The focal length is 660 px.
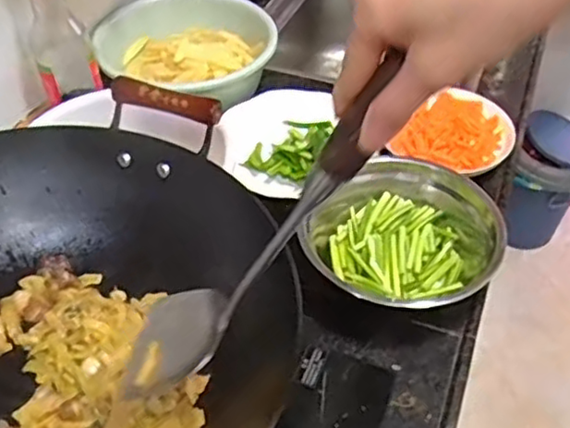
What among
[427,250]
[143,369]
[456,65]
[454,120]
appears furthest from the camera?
[454,120]

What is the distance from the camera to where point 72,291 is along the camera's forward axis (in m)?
0.61

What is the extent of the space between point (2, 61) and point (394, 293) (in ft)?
1.77

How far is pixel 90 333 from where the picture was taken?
58.4 centimetres

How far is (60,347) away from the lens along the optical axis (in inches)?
22.72

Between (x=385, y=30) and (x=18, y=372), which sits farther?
(x=18, y=372)

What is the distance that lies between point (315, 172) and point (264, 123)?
52.1 cm

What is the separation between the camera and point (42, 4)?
0.76 metres

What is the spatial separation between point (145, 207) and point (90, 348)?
0.14 meters

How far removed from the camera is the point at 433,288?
0.70 m

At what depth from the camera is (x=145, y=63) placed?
37.85 inches

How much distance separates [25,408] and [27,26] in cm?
47.5

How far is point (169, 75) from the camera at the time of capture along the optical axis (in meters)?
0.92

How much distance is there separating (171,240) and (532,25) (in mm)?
427

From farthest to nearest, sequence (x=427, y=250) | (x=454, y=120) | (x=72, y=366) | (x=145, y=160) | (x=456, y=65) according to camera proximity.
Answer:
(x=454, y=120), (x=427, y=250), (x=145, y=160), (x=72, y=366), (x=456, y=65)

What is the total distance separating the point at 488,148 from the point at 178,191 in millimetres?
440

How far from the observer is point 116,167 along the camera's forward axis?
0.64 metres

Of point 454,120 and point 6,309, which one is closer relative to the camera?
point 6,309

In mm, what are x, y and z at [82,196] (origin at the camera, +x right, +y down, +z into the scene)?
(-197, -17, 642)

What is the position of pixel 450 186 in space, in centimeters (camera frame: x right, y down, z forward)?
(18.7, -3.1, 74.6)

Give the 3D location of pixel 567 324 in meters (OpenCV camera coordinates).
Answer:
(0.722, 0.283, 1.681)

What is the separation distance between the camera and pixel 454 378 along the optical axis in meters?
0.64

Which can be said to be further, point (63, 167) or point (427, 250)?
point (427, 250)
